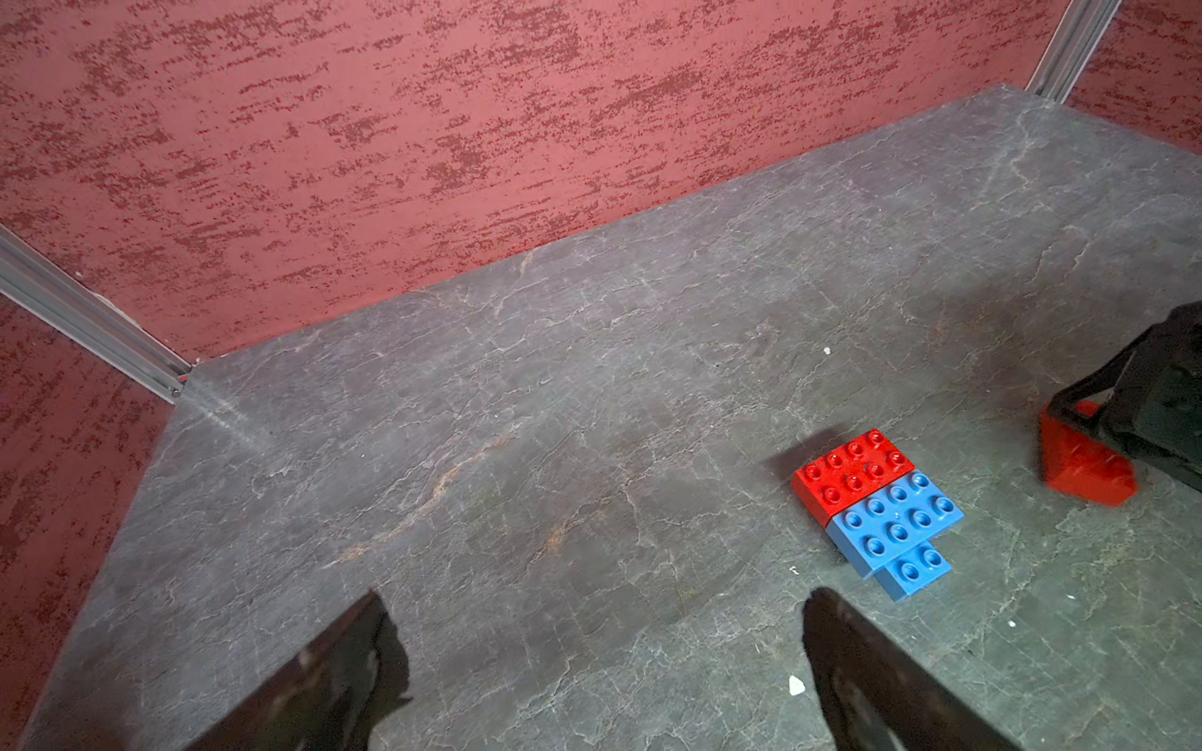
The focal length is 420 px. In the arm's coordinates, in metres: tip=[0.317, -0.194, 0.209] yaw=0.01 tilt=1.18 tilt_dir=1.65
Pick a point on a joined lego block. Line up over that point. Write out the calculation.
Joined lego block: pixel (874, 510)
Where the gripper would land: (652, 701)
Error right in the picture ≈ 0.141 m
Error up in the picture ≈ 0.080 m
Picture right, in the arm's axes = (cos(yaw), sin(yaw)) = (cos(0.01), sin(0.01)) = (1.000, 0.010)
Picture up, in the arm's axes = (-sin(yaw), cos(yaw)) = (-0.010, 1.000)
Move = error right · picture right + error up · picture up = 0.141 · (1.000, 0.010) + 0.080 · (-0.010, 1.000) = (0.140, 0.081) m
Goal = tip + move = (0.317, -0.194) + (0.140, 0.081) = (0.457, -0.113) m
Length of the move = √(0.140² + 0.081²) = 0.162 m
Already lined up (within 0.02 m)? 0.162 ≥ 0.02, so no
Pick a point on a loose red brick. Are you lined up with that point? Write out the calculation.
Loose red brick: pixel (1086, 464)
Where the gripper would land: (652, 701)
Error right in the picture ≈ 0.273 m
Error up in the picture ≈ 0.102 m
Picture right, in the arm's axes = (cos(yaw), sin(yaw)) = (cos(0.01), sin(0.01)) = (1.000, 0.010)
Picture up, in the arm's axes = (-sin(yaw), cos(yaw)) = (-0.010, 1.000)
Move = error right · picture right + error up · picture up = 0.273 · (1.000, 0.010) + 0.102 · (-0.010, 1.000) = (0.272, 0.105) m
Goal = tip + move = (0.317, -0.194) + (0.272, 0.105) = (0.589, -0.089) m
Length of the move = √(0.272² + 0.105²) = 0.292 m
Lined up (within 0.02 m)? 0.292 ≥ 0.02, so no
